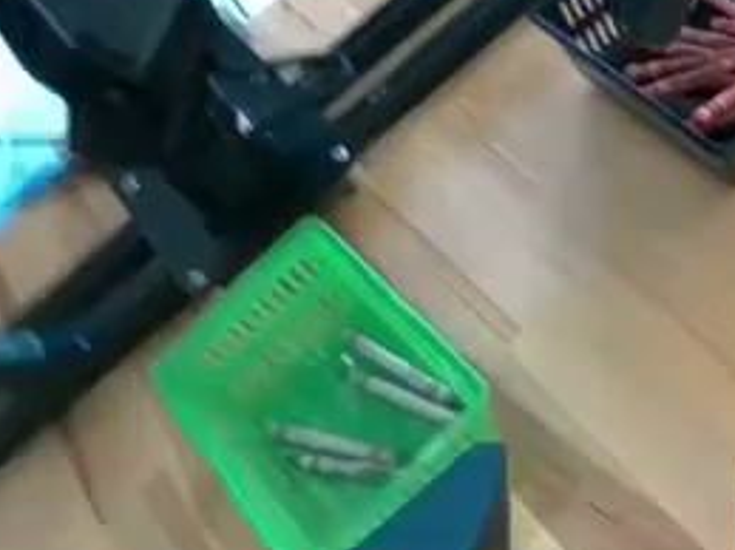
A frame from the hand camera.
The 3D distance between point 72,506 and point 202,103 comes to 23 cm.
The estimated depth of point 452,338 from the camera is 48 cm.
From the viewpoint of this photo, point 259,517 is 41 cm away.
